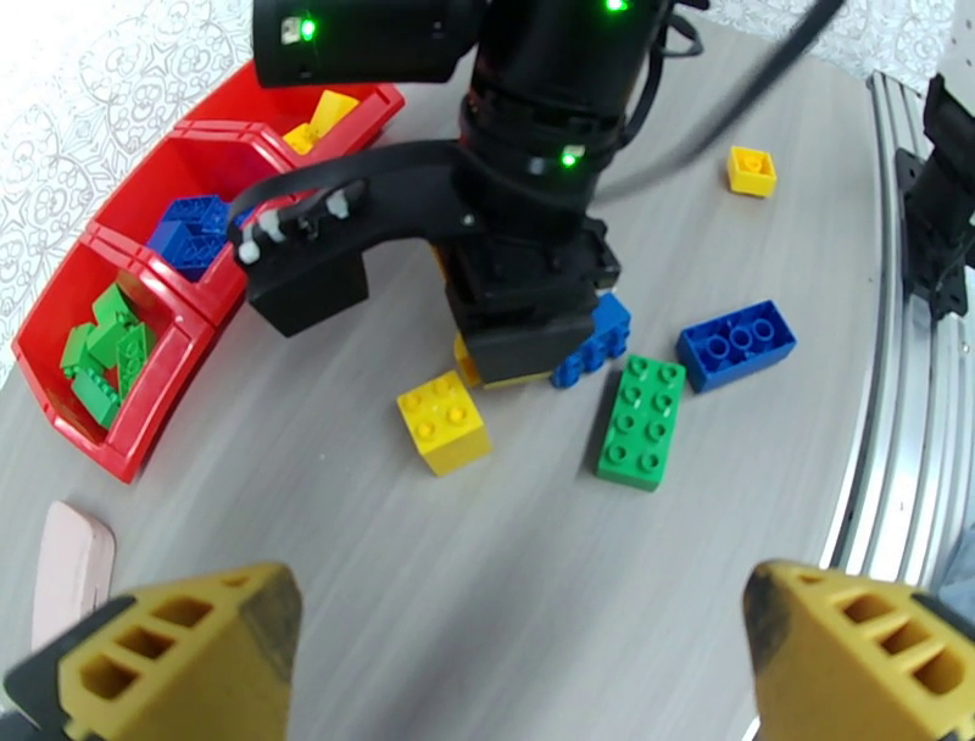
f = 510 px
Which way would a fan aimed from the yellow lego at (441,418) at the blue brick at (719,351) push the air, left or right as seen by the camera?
right
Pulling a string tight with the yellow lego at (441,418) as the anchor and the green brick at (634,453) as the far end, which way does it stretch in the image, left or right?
right
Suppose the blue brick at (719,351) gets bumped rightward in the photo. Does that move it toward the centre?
no
